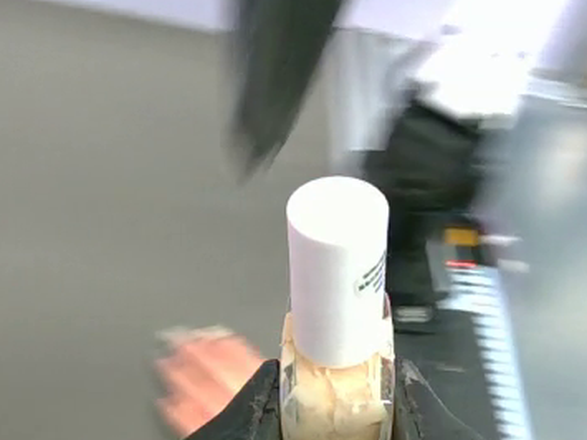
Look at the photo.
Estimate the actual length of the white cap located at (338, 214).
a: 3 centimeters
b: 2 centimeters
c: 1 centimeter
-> a: 3 centimeters
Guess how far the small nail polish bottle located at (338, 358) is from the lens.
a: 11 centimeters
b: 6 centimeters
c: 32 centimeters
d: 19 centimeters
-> a: 11 centimeters
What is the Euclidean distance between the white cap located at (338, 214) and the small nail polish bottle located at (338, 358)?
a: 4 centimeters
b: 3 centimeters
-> b: 3 centimeters
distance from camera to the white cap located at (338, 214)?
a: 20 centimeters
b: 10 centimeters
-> b: 10 centimeters
